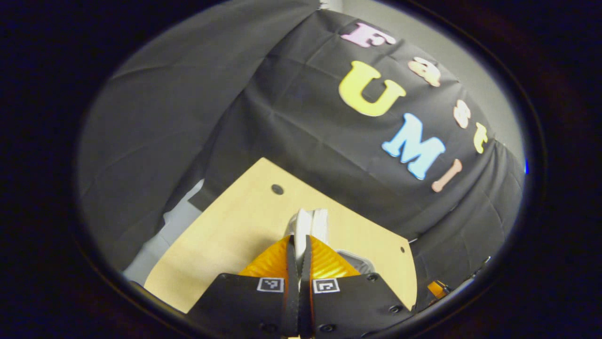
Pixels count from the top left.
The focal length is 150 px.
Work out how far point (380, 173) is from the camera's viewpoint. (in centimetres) 94.4
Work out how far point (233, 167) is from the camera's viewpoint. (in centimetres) 115.0
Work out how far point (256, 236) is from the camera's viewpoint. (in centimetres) 44.3
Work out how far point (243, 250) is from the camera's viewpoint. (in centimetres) 37.7
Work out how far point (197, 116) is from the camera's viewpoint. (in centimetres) 71.4
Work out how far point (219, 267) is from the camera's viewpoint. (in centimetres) 28.9
